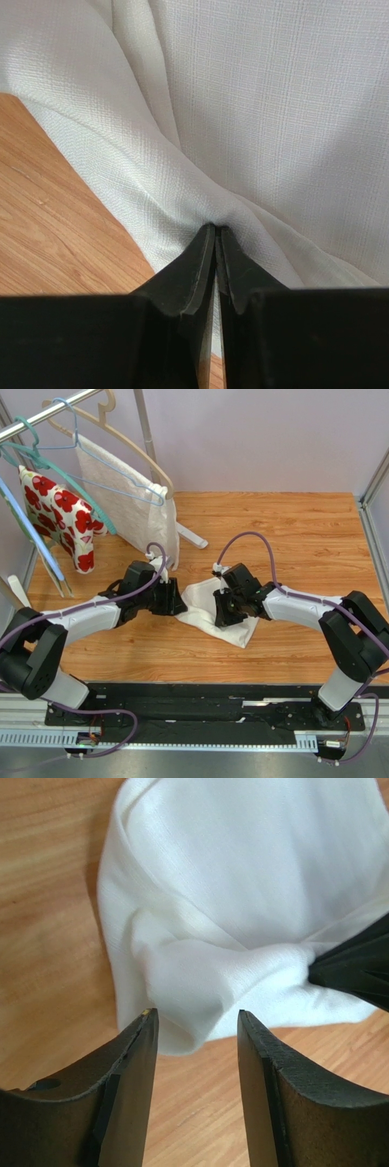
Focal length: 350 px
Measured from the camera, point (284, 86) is 0.125 metres away.
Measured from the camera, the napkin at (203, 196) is 0.135 metres away.
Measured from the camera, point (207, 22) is 0.127 metres away.
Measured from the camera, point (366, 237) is 0.132 metres away.
